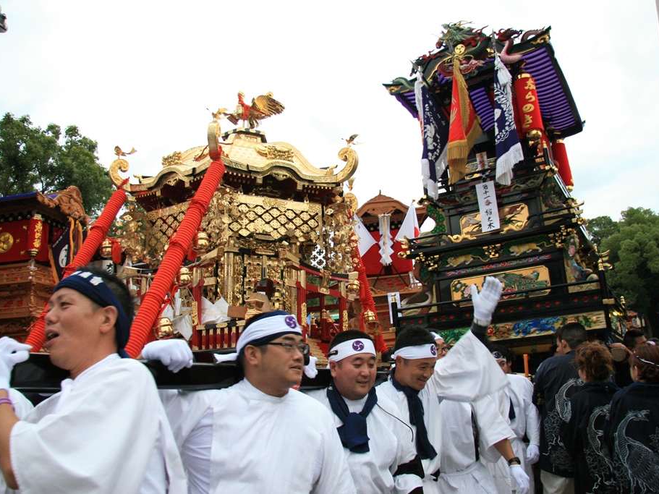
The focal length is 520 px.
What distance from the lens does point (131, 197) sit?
10.5 meters

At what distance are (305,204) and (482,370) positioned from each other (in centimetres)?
730

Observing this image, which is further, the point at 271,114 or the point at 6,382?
the point at 271,114

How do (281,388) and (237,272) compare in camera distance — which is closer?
(281,388)

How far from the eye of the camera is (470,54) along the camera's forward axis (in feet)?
45.9

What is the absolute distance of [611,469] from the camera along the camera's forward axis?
4.10 meters

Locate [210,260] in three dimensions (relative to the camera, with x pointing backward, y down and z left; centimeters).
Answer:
(-948, 24, 216)

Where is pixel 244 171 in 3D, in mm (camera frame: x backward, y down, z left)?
(-9842, -1434, 1611)

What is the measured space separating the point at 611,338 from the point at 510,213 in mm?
4007

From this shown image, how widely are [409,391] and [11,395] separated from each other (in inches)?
95.8

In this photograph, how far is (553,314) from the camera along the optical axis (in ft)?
36.6

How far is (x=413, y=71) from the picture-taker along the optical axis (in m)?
15.2

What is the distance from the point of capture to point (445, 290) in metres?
13.4

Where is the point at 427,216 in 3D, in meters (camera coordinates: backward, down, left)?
(-14.83, -0.87, -2.80)

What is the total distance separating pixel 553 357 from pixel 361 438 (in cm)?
316

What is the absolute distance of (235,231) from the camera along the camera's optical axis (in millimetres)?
9592

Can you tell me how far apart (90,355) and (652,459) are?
11.2 feet

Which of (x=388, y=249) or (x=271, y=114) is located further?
(x=388, y=249)

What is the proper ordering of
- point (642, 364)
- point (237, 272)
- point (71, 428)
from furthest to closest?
point (237, 272), point (642, 364), point (71, 428)

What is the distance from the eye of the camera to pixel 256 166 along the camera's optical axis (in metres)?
9.97

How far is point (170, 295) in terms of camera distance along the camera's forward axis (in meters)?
7.81

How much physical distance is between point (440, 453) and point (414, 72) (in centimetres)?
1346

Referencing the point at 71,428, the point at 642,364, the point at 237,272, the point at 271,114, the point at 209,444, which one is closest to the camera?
the point at 71,428
